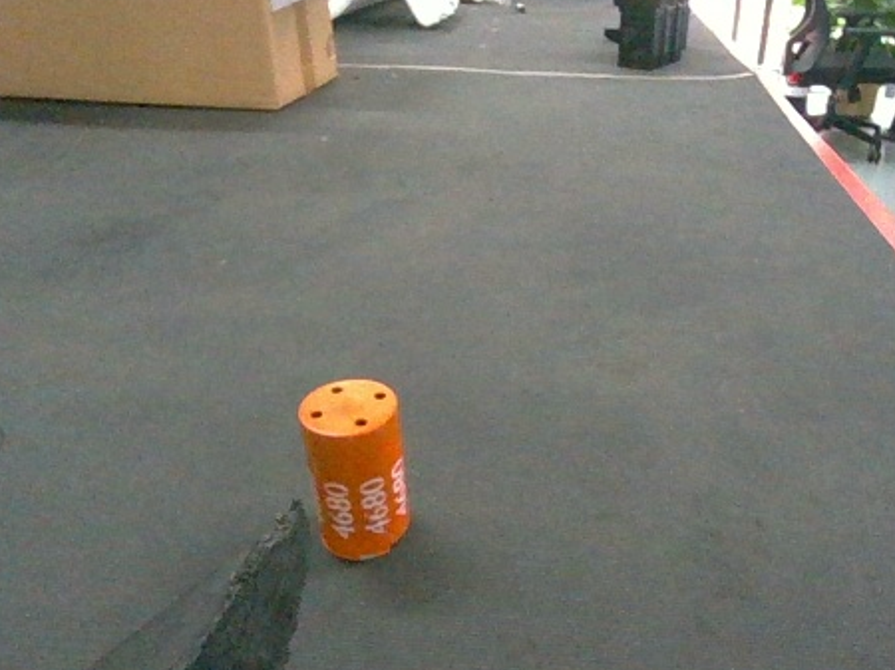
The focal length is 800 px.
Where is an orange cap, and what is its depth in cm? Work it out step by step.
Location: (357, 466)
Endpoints: (342, 381), (377, 557)
Span in the image = sqrt((377 - 342)**2 + (557 - 381)**2) = 179 px
Actual span ~ 8.9 cm
Depth = focal length * actual span / span in the image = 800 * 8.9 / 179 = 39.8 cm
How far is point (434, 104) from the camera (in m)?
1.253
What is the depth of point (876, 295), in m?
0.685
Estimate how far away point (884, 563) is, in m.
0.403
